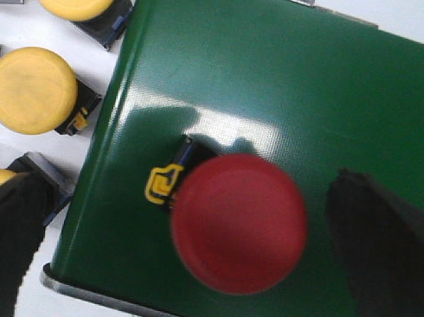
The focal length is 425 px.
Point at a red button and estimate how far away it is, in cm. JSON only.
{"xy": [237, 222], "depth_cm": 13.9}
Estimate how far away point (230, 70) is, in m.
0.20
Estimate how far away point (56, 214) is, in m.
0.24
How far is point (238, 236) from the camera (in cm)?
13.9
